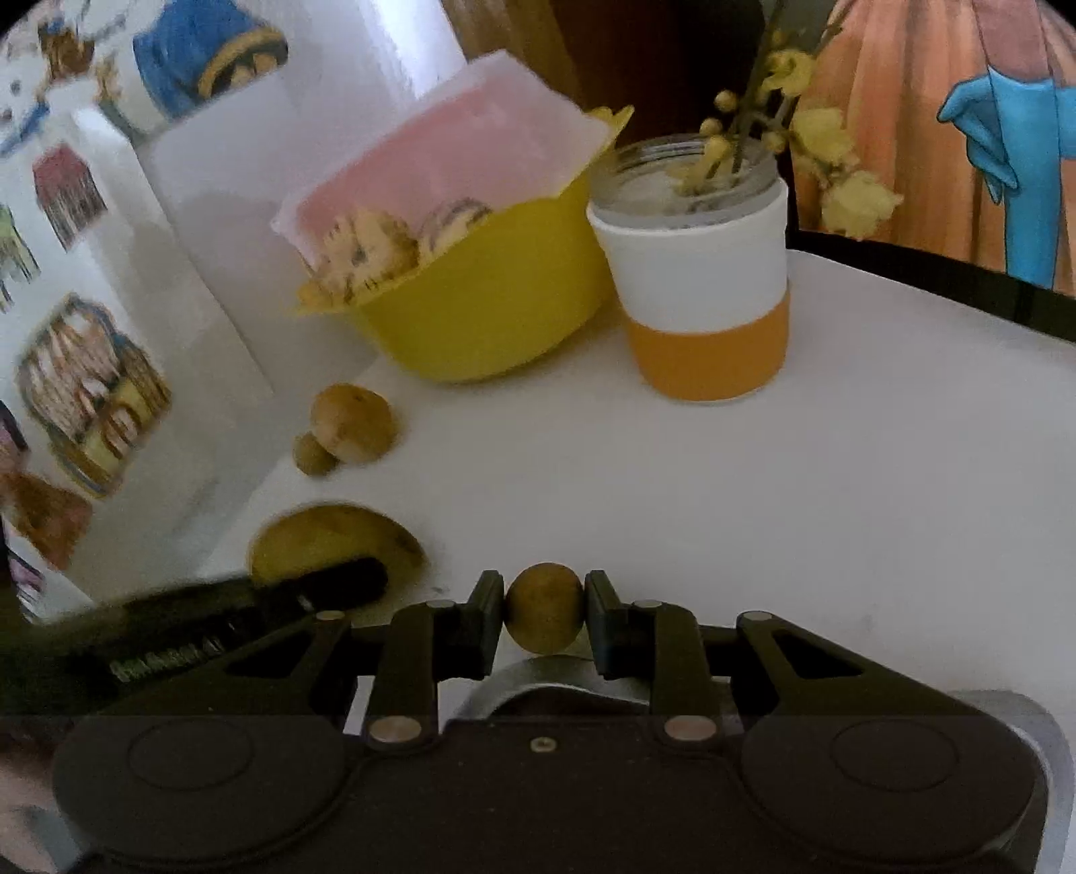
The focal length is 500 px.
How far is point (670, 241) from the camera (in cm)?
16.2
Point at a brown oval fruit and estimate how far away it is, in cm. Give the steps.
Pixel: (543, 602)
Edges: (544, 563), (544, 655)
Apparent size = 655 − 563 = 92 px
Real size ≈ 2.6 cm
Distance = focal length × real size ÷ apparent size = 500 × 2.6 ÷ 92 = 14.1 cm
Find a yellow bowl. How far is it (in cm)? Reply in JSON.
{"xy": [528, 277], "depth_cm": 21.5}
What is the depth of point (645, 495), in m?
0.204
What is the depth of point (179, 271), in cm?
22.7
